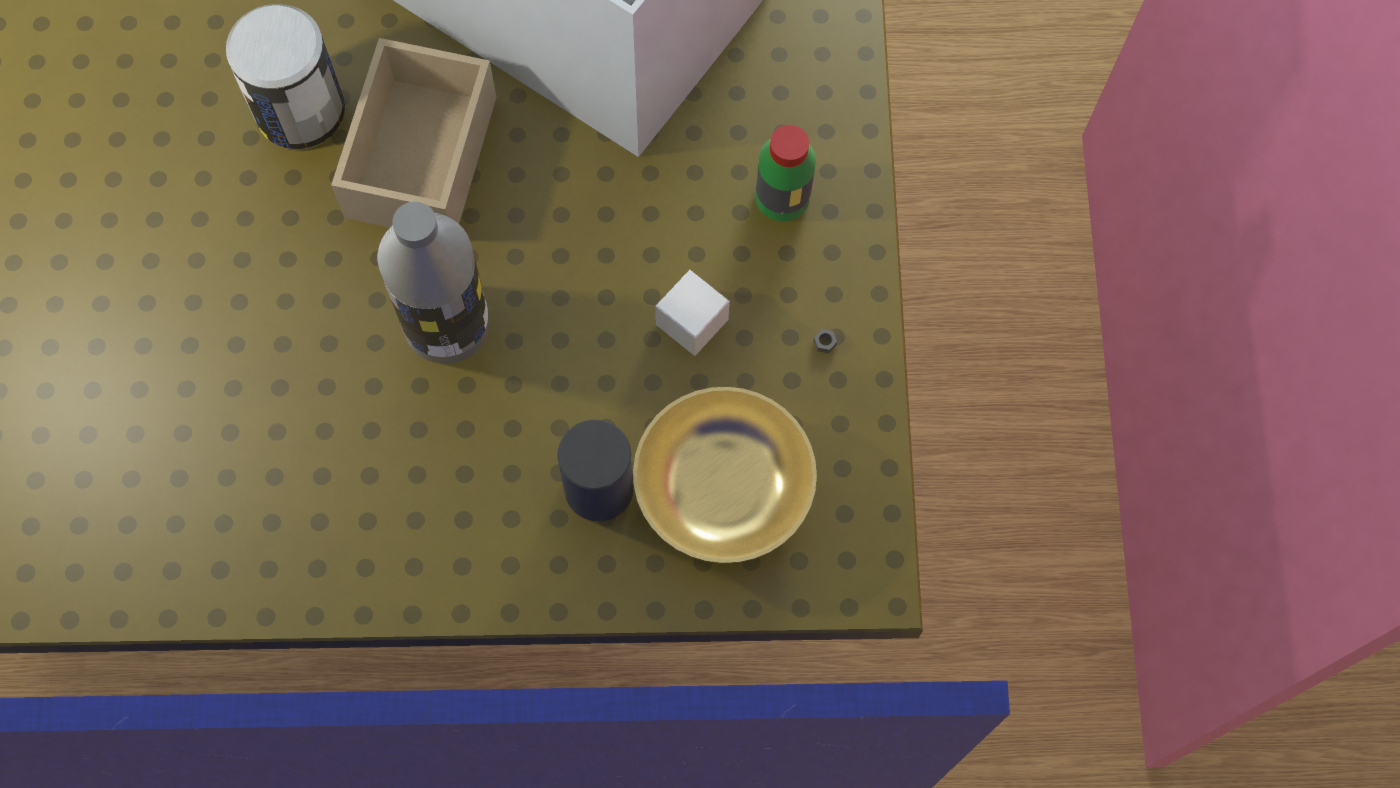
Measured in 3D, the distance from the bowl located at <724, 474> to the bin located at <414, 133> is 0.39 m.
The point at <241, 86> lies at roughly 1.40 m from the camera.
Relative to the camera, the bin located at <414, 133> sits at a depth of 1.48 m.
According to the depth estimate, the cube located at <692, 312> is 1.39 m from the camera.
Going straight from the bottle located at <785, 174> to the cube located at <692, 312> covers 0.13 m.
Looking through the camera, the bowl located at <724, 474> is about 1.39 m away.
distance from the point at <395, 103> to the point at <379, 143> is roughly 0.04 m
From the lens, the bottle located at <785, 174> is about 1.39 m away.
